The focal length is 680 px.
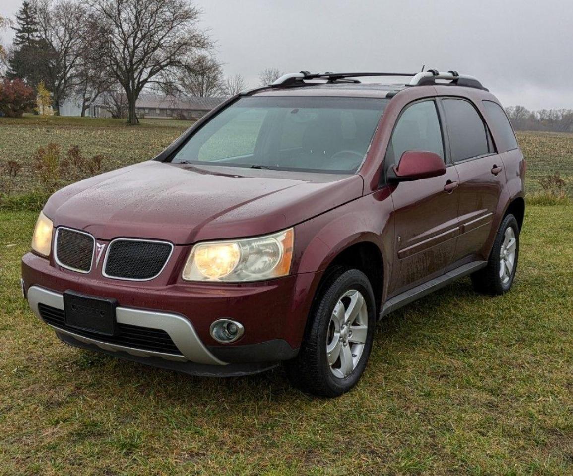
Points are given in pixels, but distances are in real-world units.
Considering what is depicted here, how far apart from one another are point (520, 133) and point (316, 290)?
7871 centimetres

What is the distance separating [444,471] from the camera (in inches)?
121

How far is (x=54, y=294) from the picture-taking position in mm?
3518

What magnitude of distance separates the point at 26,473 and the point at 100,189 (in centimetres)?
157

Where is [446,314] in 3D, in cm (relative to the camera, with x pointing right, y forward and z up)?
(127, 541, -61)

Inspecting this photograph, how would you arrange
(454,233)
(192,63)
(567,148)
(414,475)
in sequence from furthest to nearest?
(192,63) > (567,148) > (454,233) > (414,475)

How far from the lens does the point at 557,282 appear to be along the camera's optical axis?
6.39 meters

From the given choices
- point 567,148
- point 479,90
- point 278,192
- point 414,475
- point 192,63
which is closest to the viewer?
point 414,475

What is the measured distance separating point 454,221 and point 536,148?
38771mm

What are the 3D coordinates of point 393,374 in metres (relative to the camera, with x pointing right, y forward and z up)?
(0.66, 4.18, -0.83)

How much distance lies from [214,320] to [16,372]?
1659mm

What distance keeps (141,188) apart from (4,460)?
5.04 ft

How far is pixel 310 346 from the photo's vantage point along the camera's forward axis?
139 inches

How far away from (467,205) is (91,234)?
9.14ft

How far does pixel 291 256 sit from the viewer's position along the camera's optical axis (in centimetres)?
333

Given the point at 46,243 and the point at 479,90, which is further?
the point at 479,90

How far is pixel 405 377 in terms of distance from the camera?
413 cm

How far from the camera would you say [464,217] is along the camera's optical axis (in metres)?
4.98

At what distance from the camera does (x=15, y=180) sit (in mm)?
14469

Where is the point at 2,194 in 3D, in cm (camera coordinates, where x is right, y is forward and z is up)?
(-446, 1076, 69)

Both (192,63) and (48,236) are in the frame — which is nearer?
(48,236)

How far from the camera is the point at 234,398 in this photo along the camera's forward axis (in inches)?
150
